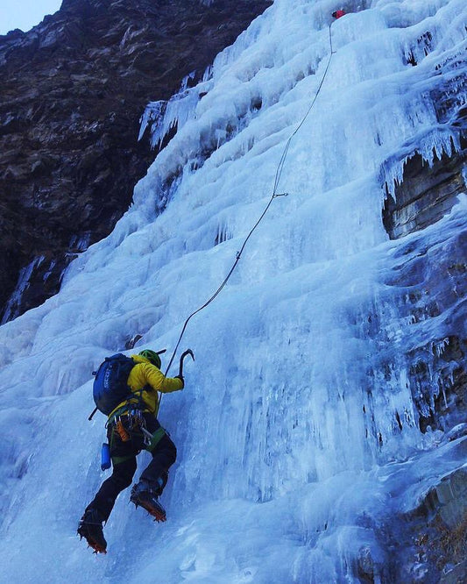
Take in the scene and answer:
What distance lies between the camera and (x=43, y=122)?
13664 mm

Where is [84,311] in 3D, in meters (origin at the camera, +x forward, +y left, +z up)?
(7.39, 1.74, -0.23)

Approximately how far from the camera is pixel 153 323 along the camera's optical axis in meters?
5.94

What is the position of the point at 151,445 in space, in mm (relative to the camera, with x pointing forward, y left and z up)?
(3371, 438, -812)

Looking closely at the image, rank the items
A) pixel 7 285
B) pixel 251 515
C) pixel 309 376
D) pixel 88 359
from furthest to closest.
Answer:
pixel 7 285 → pixel 88 359 → pixel 309 376 → pixel 251 515

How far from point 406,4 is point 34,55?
10536 mm

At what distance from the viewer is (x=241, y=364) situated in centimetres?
381

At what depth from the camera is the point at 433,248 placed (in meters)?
3.66

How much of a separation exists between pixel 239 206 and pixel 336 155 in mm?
1124

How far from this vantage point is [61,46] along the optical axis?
53.2 ft

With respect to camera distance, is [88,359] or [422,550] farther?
[88,359]

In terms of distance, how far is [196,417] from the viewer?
11.9ft

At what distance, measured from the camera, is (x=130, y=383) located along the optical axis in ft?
11.6

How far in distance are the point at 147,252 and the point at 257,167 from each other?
87.3 inches

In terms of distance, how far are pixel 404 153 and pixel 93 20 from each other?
1494 cm

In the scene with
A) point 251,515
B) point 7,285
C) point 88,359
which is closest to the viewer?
point 251,515

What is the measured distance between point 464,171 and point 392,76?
2.35 metres

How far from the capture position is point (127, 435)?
329cm

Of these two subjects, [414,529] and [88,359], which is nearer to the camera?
[414,529]

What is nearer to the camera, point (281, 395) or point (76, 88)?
point (281, 395)

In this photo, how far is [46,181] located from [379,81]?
27.4ft

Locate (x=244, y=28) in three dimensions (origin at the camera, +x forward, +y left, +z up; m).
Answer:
(15.54, -0.26, 6.45)

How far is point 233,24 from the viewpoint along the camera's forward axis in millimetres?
15609
